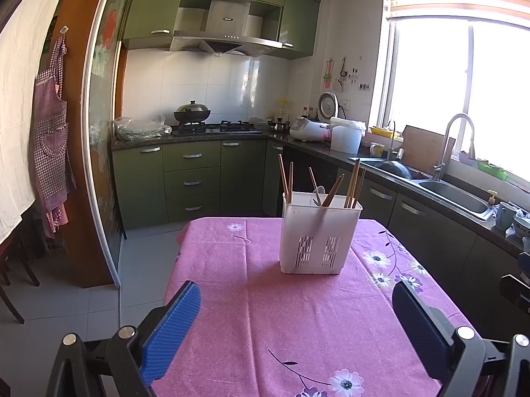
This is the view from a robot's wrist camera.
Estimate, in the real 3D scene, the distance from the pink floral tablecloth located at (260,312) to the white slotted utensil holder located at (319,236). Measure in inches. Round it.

7

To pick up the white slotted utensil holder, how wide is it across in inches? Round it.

5

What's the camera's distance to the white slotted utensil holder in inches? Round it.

17

